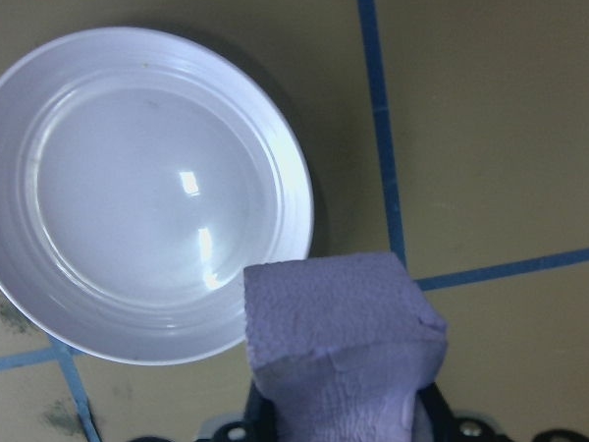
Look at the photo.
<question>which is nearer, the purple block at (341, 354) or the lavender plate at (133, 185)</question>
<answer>the purple block</answer>
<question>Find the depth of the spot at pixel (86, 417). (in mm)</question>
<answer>about 331 millimeters</answer>
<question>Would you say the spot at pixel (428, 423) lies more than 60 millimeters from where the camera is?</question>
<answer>yes</answer>
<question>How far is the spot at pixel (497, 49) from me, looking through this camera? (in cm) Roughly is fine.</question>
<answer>about 27 centimeters</answer>
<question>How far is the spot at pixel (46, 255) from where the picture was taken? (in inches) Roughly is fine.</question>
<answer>about 11 inches</answer>
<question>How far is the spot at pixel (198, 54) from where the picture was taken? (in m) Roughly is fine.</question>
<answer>about 0.24 meters</answer>
